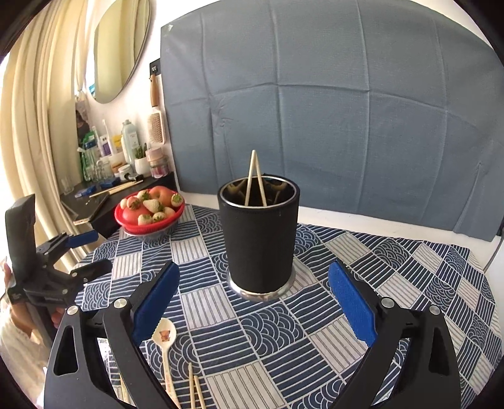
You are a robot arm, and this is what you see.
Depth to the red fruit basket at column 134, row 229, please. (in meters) Roughly 0.355 meters from the viewpoint.
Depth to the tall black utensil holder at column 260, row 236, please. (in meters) Roughly 0.226 meters from the viewpoint.
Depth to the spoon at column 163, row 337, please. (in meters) Roughly 0.214 meters from the viewpoint.
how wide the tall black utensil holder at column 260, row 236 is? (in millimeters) Around 95 millimeters, I'd say.
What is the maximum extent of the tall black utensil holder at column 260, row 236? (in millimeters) Maybe 191 millimeters.
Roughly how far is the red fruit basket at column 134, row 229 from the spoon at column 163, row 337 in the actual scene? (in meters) My estimate is 0.235 meters.
